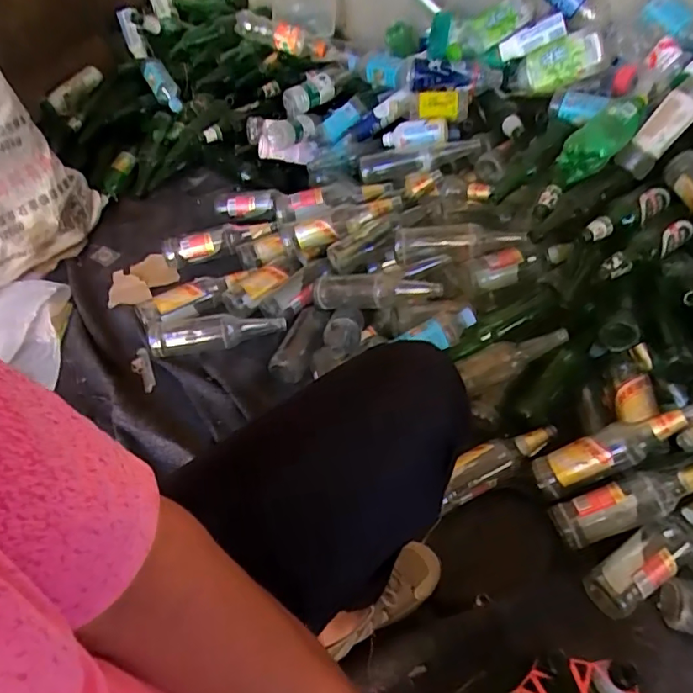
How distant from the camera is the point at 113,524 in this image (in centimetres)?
27.4

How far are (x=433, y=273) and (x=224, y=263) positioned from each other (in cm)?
47.0

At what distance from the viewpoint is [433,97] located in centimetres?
118.3

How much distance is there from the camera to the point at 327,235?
1.114 meters

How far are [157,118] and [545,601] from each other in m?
1.443

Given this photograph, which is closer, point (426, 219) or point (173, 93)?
point (426, 219)

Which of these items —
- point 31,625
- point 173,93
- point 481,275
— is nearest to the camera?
point 31,625

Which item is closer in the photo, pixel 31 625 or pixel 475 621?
pixel 31 625

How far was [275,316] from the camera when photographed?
42.87 inches

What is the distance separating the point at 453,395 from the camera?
423mm

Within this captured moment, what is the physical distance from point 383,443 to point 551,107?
3.141ft

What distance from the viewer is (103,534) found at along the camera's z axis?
26.4 cm

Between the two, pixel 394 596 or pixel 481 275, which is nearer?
pixel 394 596

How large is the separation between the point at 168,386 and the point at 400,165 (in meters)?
0.694

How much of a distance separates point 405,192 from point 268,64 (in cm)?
59.8

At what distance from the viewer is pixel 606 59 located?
3.826 feet

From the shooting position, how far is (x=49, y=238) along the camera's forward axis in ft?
3.861

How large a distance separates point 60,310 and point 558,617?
109.5 cm

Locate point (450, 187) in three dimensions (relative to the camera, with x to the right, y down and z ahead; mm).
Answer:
(221, -339, 1149)

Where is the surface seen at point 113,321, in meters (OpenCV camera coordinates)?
(-0.497, -0.053, 1.155)

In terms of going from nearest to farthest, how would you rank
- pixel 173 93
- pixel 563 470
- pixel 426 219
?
1. pixel 563 470
2. pixel 426 219
3. pixel 173 93

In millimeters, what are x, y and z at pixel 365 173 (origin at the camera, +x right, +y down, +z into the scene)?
(42, -380, 1188)

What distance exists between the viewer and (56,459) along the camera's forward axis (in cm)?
25.4
